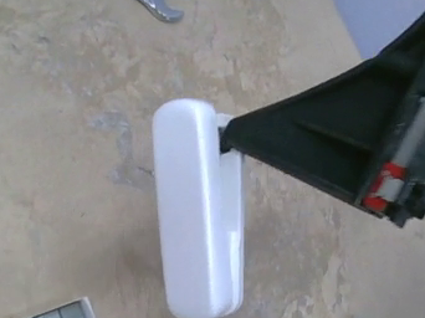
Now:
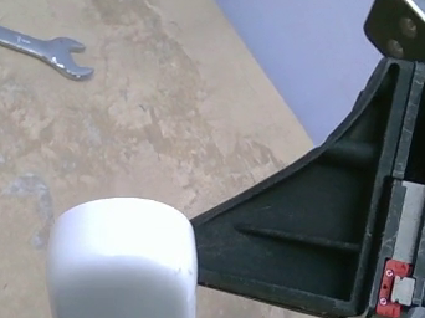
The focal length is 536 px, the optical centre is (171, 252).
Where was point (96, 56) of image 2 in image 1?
[187, 0]
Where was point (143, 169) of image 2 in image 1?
hidden
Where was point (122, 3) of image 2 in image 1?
out of view
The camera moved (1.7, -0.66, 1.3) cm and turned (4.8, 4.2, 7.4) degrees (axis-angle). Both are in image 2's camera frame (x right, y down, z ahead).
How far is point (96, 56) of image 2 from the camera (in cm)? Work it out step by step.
Same point in image 1: (187, 0)
Lens distortion: small
With the camera's turn undone = (187, 0) rotated by (-4.8, -4.2, -7.4) degrees = (119, 55)
Shift in x = 119 − 96 = 23 px
Pixels from centre = 119 − 171 = -52 px
Depth = (focal length × move right − pixels from centre × move ahead) / shift = (536 × 1.7 − (-52) × 1.3) / 23 = (911.2 − (-67.6)) / 23 = 978.8 / 23 = 42.6 cm
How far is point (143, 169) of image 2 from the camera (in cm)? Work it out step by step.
Same point in image 1: hidden, so can't triangulate
Depth ≈ 40.6 cm
